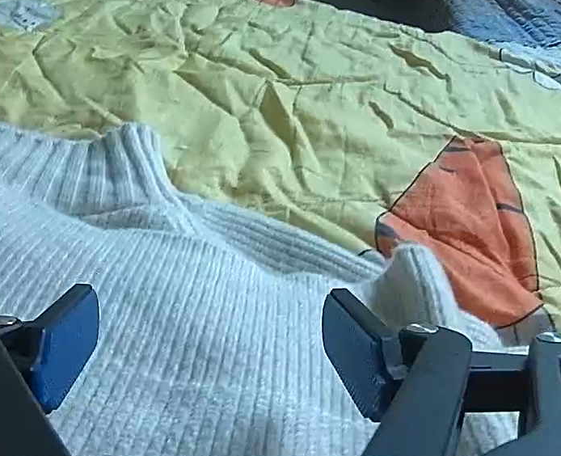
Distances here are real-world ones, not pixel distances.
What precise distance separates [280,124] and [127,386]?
0.22 metres

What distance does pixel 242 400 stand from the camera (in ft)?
0.59

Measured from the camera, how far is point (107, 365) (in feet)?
0.59

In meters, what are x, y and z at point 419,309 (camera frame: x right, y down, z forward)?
(0.050, 0.030, 0.212)

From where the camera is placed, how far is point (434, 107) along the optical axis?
1.404 feet

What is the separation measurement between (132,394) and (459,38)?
508 mm

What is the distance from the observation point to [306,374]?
19.3 cm

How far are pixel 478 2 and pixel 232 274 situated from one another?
2.467 feet

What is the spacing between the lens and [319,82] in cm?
42.2

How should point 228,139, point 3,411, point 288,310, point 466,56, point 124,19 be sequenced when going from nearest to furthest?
1. point 3,411
2. point 288,310
3. point 228,139
4. point 124,19
5. point 466,56

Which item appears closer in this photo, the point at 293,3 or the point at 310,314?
the point at 310,314

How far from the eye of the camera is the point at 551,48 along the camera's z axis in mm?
670

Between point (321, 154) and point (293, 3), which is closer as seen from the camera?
point (321, 154)

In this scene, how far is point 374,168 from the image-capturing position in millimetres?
344

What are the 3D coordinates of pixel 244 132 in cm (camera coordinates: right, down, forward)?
(-2.1, -5.6, 35.1)

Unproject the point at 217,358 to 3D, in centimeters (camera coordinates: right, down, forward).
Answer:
(-2.0, 4.2, 18.9)

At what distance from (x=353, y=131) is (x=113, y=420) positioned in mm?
249

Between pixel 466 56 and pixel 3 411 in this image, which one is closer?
pixel 3 411

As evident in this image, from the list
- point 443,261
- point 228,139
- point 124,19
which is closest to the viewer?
point 443,261

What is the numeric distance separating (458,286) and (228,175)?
130mm

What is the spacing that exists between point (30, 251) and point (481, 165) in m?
0.28

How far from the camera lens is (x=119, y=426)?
0.17m

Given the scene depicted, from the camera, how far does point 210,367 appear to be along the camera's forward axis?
0.19 metres
